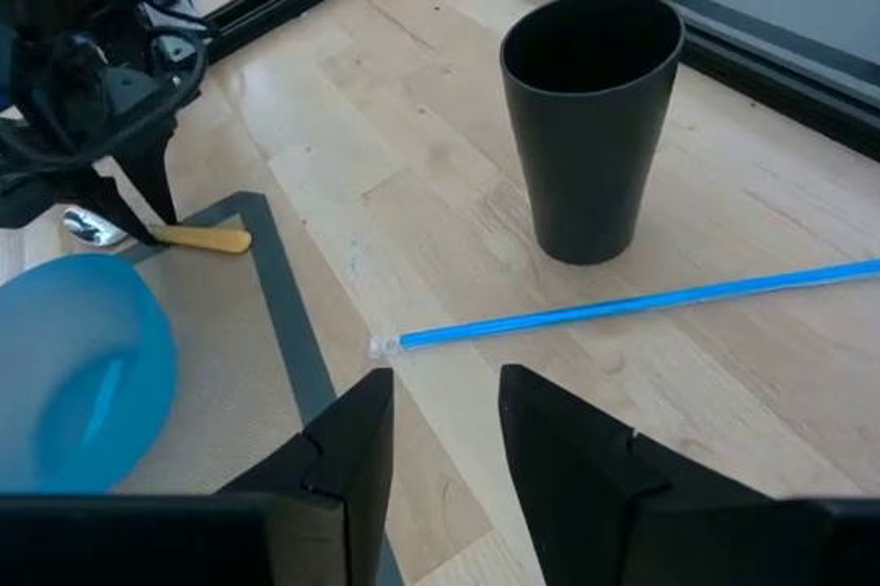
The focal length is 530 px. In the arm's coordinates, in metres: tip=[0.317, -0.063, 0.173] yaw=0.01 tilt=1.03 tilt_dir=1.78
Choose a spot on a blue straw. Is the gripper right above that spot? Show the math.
Blue straw: at (877, 267)
Spot straight below the gripper: (531, 549)
Offset right in the image ~ 0.190 m
Offset up in the image ~ 0.120 m
Image right, in the arm's axes = (cos(yaw), sin(yaw)) = (cos(0.01), sin(0.01)) = (1.000, 0.010)
Image up, in the arm's axes = (-sin(yaw), cos(yaw)) = (-0.010, 1.000)
Move = offset right * image right + offset up * image up = 0.190 * (1.000, 0.010) + 0.120 * (-0.010, 1.000) = (0.189, 0.122) m
Goal = tip + move = (0.317, -0.063) + (0.189, 0.122) = (0.506, 0.059) m
Distance to move = sqrt(0.189**2 + 0.122**2) = 0.225 m
Lined up (within 0.02 m)? 0.225 >= 0.02, so no
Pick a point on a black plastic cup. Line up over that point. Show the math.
Black plastic cup: at (592, 49)
Spot straight below the gripper: (531, 549)
Offset right in the image ~ 0.072 m
Offset up in the image ~ 0.207 m
Image right, in the arm's axes = (cos(yaw), sin(yaw)) = (cos(0.01), sin(0.01)) = (1.000, 0.010)
Image up, in the arm's axes = (-sin(yaw), cos(yaw)) = (-0.010, 1.000)
Move = offset right * image right + offset up * image up = 0.072 * (1.000, 0.010) + 0.207 * (-0.010, 1.000) = (0.070, 0.208) m
Goal = tip + move = (0.317, -0.063) + (0.070, 0.208) = (0.387, 0.145) m
Distance to move = sqrt(0.070**2 + 0.208**2) = 0.219 m
Lined up to begin with (within 0.02 m)? 0.219 >= 0.02, so no
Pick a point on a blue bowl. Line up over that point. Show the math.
Blue bowl: at (35, 409)
Spot straight below the gripper: (531, 549)
Offset right in the image ~ -0.316 m
Offset up in the image ~ 0.100 m
Image right, in the arm's axes = (cos(yaw), sin(yaw)) = (cos(0.01), sin(0.01)) = (1.000, 0.010)
Image up, in the arm's axes = (-sin(yaw), cos(yaw)) = (-0.010, 1.000)
Move = offset right * image right + offset up * image up = -0.316 * (1.000, 0.010) + 0.100 * (-0.010, 1.000) = (-0.317, 0.097) m
Goal = tip + move = (0.317, -0.063) + (-0.317, 0.097) = (0.000, 0.034) m
Distance to move = sqrt((-0.317)**2 + 0.097**2) = 0.332 m
Lined up to begin with (within 0.02 m)? 0.332 >= 0.02, so no
